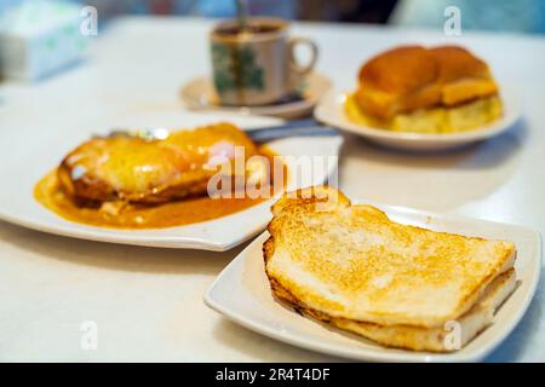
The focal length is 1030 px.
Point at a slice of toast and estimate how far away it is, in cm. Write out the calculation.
Position in the image: (374, 263)
Edge pixels: (265, 243), (488, 284)
Size in pixels = sqrt((488 - 265)^2 + (284 - 243)^2) = 227 px
Actual size: about 13.0 cm
Depth = focal length * actual size / size in pixels = 1030 * 13.0 / 227 = 59.0 cm
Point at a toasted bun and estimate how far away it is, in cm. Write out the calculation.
Position in the image: (422, 80)
Edge pixels: (359, 87), (489, 71)
Size in pixels = sqrt((489 - 359)^2 + (87 - 71)^2) = 131 px
Actual size: about 10.5 cm
Depth = focal length * actual size / size in pixels = 1030 * 10.5 / 131 = 82.6 cm
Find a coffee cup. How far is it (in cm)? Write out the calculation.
Position in the image: (257, 62)
Edge pixels: (212, 64), (316, 57)
Size in pixels = sqrt((316 - 212)^2 + (64 - 57)^2) = 104 px
Actual size: about 9.3 cm
Depth = focal length * actual size / size in pixels = 1030 * 9.3 / 104 = 92.1 cm
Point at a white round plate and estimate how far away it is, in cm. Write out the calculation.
Position in the image: (416, 139)
Edge pixels: (316, 117), (512, 125)
Size in pixels = sqrt((512 - 316)^2 + (125 - 117)^2) = 196 px
Actual size: about 15.4 cm
Depth = focal length * actual size / size in pixels = 1030 * 15.4 / 196 = 80.9 cm
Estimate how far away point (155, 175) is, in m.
0.710
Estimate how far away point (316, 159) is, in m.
0.759
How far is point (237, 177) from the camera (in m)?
0.729
